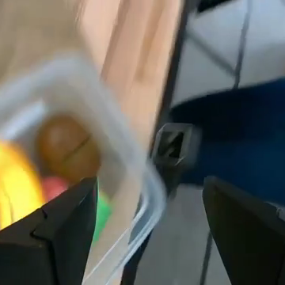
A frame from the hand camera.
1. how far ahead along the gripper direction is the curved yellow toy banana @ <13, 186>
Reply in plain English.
51 millimeters along the approach axis.
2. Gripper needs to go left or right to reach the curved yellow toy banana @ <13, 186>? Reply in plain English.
Left, judging by the image.
